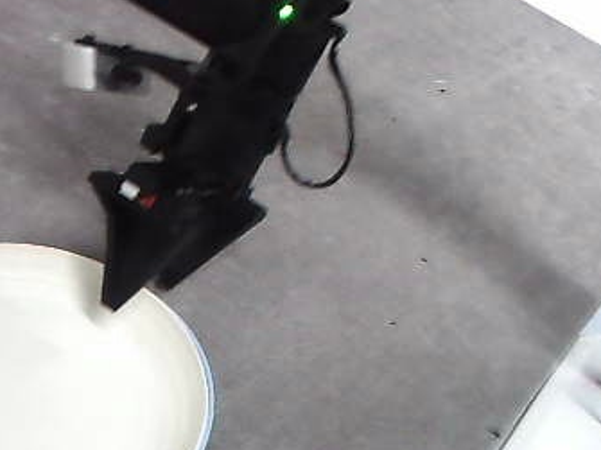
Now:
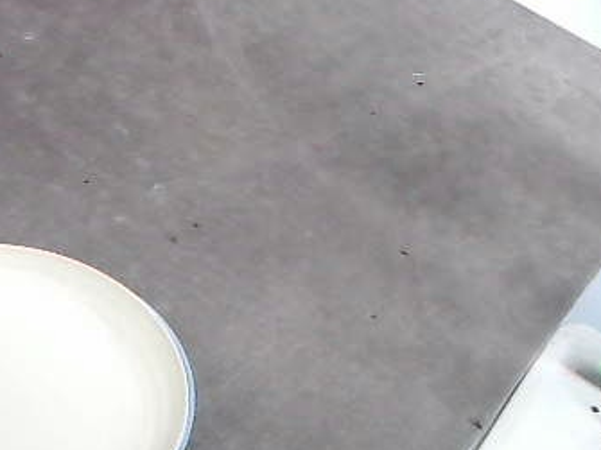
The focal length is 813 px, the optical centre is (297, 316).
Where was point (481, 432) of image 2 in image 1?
[499, 441]
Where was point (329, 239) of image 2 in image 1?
[349, 244]
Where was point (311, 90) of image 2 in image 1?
[333, 96]
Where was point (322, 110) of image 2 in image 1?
[343, 115]
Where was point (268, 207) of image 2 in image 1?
[289, 211]
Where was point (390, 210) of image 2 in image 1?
[410, 217]
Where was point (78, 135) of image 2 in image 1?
[101, 137]
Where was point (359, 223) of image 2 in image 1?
[380, 229]
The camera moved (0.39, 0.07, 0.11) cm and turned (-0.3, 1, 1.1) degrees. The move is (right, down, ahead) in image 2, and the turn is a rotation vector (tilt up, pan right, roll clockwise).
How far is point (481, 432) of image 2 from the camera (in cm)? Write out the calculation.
Same point in image 1: (499, 441)
Lens distortion: small
Corrected for the turn = (499, 441) rotated by (0.3, -1, -1.1) degrees = (486, 432)
Disparity in x = 486 - 481 = 5 px, too small to triangulate
Depth by eye ≈ 54.4 cm
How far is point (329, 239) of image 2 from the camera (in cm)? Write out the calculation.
Same point in image 1: (349, 244)
Lens distortion: small
Corrected for the turn = (349, 244) rotated by (0.3, -1, -1.1) degrees = (333, 239)
Disparity in x = 333 - 329 = 4 px, too small to triangulate
Depth by eye ≈ 63.5 cm
